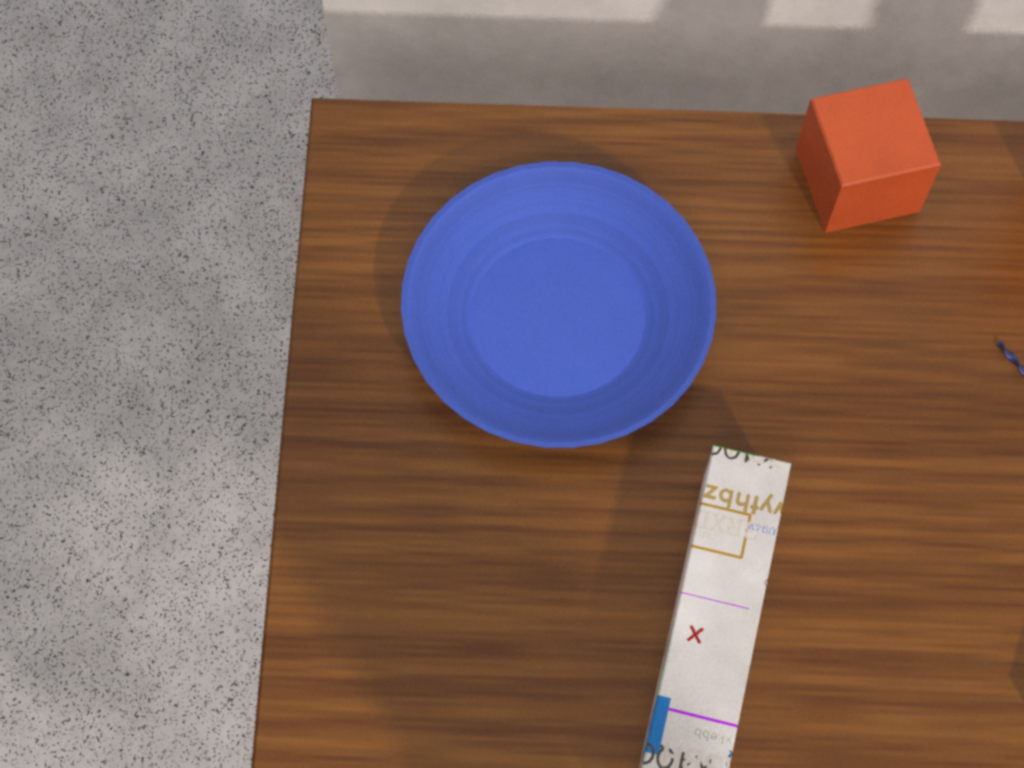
the plate at column 558, row 304, width
[inches] ~6.4 in
In the real world, how wide is the block at column 867, row 155 (inches)? ~2.9 in
